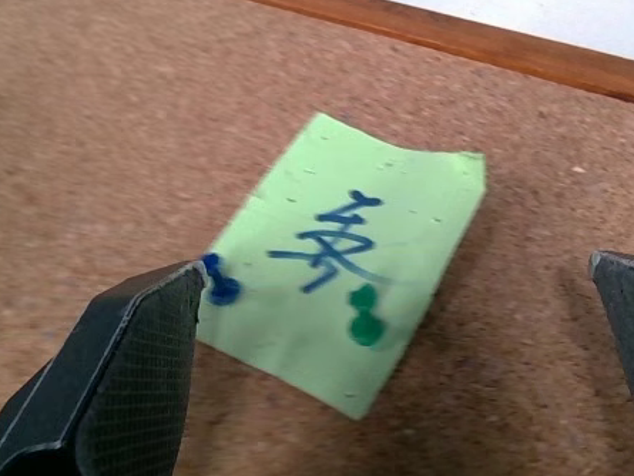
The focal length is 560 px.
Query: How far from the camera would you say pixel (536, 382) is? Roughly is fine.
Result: 11 cm
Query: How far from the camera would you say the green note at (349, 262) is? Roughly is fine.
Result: 13 cm
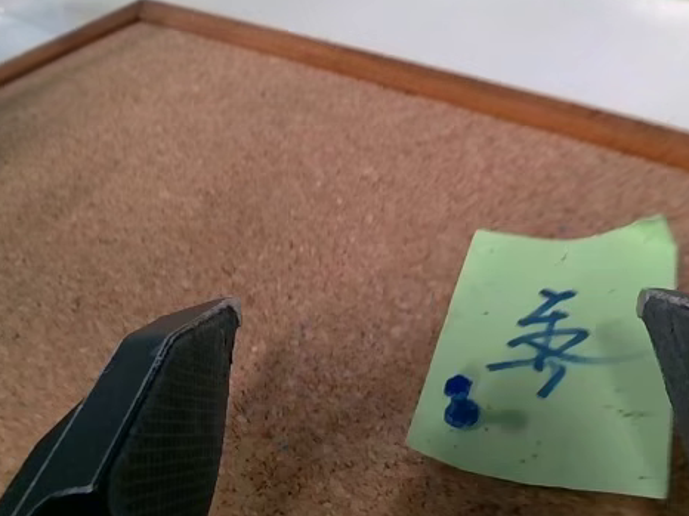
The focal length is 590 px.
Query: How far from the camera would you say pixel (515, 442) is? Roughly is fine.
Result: 11 cm
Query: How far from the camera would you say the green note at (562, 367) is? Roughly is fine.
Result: 13 cm
